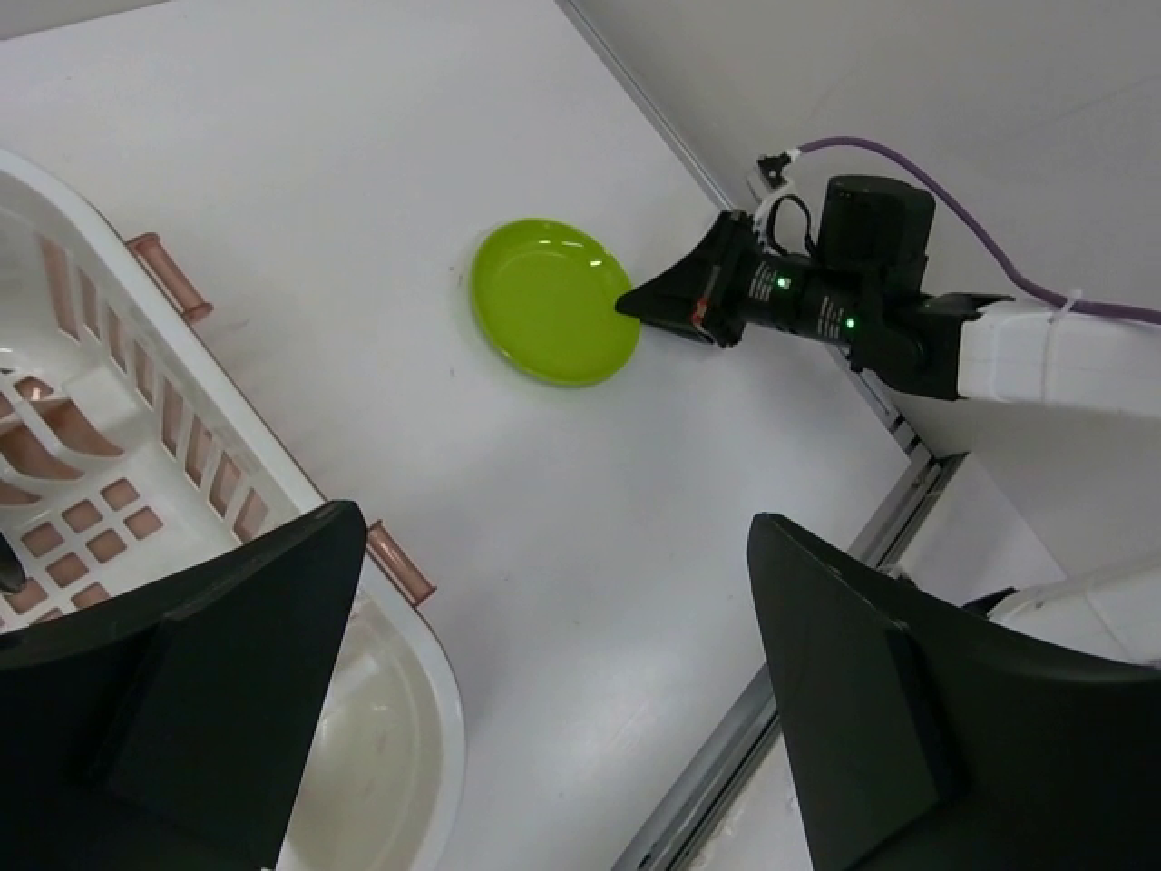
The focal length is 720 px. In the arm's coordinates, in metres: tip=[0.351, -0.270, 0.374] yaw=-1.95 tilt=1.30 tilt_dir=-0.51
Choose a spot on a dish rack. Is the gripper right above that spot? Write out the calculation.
Dish rack: pixel (409, 708)
Going straight down, the gripper lands at: (373, 634)
Gap right in the picture ≈ 0.022 m
Gap up in the picture ≈ -0.031 m
Picture right, in the arm's axes = (cos(yaw), sin(yaw)) = (cos(-1.95), sin(-1.95)) = (-0.370, -0.929)
Picture up, in the arm's axes = (-sin(yaw), cos(yaw)) = (0.929, -0.370)
Move = gap right · picture right + gap up · picture up = 0.022 · (-0.370, -0.929) + (-0.031) · (0.929, -0.370) = (-0.037, -0.009) m
Goal = tip + move = (0.351, -0.270) + (-0.037, -0.009) = (0.314, -0.279) m
Distance to move = √((-0.037)² + (-0.009)²) = 0.038 m
Lined up (within 0.02 m)? 0.038 ≥ 0.02, so no
